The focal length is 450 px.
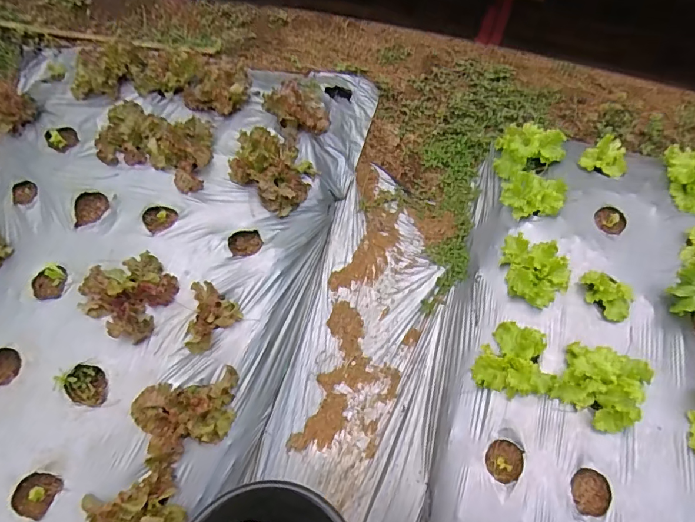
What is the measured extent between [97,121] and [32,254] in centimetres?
38.8

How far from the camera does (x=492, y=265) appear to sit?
3.523 ft

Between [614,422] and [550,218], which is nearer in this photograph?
[614,422]

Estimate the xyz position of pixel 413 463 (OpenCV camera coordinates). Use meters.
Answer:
(0.144, 0.442, 0.973)

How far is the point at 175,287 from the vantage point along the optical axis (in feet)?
3.196

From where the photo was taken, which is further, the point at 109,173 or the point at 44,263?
the point at 109,173

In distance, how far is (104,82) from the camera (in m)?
1.206

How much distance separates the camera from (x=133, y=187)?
3.572ft

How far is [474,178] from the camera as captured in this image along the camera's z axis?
1.258 metres

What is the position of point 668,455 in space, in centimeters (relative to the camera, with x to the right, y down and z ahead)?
(60.8, 36.9, 84.2)

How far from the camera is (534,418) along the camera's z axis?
0.896 metres

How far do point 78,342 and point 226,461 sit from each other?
0.397 meters

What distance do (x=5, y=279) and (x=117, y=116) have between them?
45.7cm

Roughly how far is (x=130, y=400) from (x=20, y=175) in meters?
0.695

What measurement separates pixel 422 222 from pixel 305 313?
41.2cm

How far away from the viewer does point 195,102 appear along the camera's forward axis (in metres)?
1.180

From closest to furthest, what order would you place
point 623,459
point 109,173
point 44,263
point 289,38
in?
point 623,459 → point 44,263 → point 109,173 → point 289,38

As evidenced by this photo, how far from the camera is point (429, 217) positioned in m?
1.237

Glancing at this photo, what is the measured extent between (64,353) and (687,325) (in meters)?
1.311

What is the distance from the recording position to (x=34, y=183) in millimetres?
1132

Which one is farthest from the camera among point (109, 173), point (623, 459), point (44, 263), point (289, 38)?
point (289, 38)

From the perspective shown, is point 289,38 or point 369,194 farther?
point 289,38

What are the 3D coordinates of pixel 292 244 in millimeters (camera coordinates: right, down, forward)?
(-135, -40, 1089)
